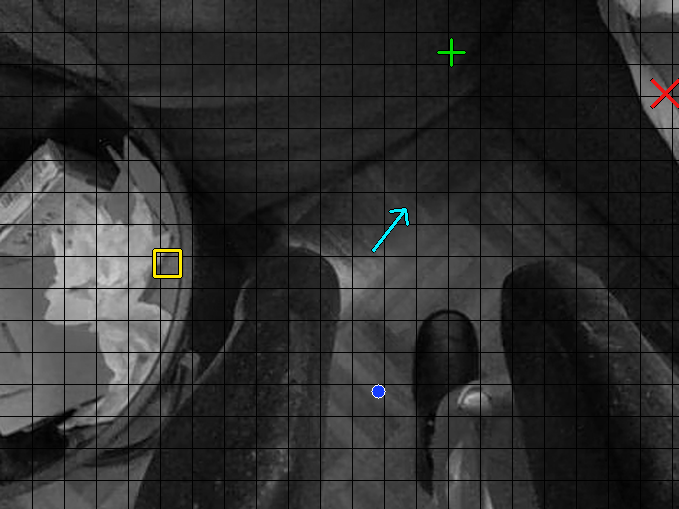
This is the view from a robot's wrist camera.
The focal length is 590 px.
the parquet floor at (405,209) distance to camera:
65.7 centimeters
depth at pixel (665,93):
40.1 centimeters
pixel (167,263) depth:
50.7 centimeters
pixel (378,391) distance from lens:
63.9 centimeters
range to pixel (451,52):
57.4 centimeters
